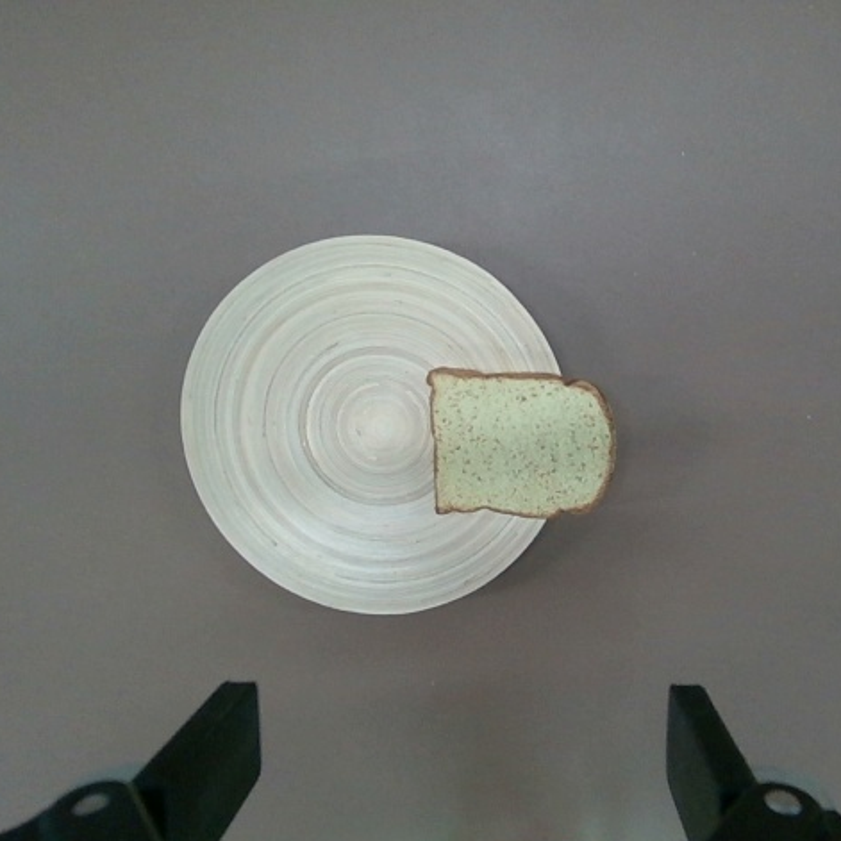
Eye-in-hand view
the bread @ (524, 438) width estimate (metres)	0.139
